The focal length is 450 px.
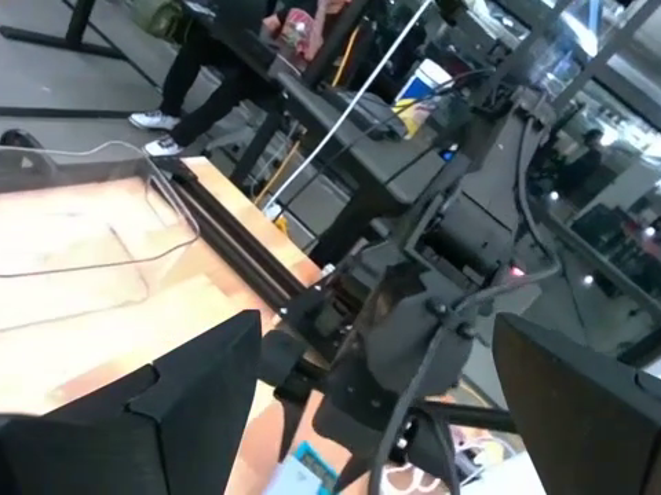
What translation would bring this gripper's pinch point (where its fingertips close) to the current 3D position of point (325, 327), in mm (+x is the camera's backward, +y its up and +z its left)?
(-505, -91, 18)

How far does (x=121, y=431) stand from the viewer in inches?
2.05

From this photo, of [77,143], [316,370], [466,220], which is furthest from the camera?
[77,143]

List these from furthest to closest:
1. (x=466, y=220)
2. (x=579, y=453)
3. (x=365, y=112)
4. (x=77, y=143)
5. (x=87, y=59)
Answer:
1. (x=87, y=59)
2. (x=77, y=143)
3. (x=365, y=112)
4. (x=466, y=220)
5. (x=579, y=453)

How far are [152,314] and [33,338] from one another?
0.405 feet

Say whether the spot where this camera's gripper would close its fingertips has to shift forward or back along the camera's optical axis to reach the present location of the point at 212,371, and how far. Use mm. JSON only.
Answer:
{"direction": "back", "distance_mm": 34}

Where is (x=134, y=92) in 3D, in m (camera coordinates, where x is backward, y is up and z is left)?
(-2.788, 0.966, 1.223)

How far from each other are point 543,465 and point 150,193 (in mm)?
677

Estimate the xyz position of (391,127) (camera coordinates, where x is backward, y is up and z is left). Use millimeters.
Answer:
(-1212, 327, -166)

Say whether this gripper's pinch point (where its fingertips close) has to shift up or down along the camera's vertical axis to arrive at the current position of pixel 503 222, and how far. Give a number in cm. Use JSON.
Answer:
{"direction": "up", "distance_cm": 4.1}

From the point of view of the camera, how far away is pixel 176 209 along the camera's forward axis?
682mm

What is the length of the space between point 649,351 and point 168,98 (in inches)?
139.83

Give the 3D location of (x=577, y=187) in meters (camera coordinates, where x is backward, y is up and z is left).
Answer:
(-3.220, 0.436, -1.802)

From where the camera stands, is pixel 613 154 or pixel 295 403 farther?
pixel 613 154

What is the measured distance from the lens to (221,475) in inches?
3.20

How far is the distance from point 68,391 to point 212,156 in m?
2.471

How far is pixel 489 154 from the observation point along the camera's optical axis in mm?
399

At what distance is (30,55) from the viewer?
2.408m

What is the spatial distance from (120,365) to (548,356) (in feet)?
1.476

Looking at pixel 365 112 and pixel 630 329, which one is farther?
pixel 630 329

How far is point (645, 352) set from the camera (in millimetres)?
3051

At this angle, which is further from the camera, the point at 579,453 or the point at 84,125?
the point at 84,125

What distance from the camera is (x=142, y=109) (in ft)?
8.896

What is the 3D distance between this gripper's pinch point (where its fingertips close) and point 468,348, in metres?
0.186

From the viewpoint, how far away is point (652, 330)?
10.064 ft

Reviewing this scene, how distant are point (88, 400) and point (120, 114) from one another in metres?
2.820

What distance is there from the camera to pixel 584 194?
10.498ft
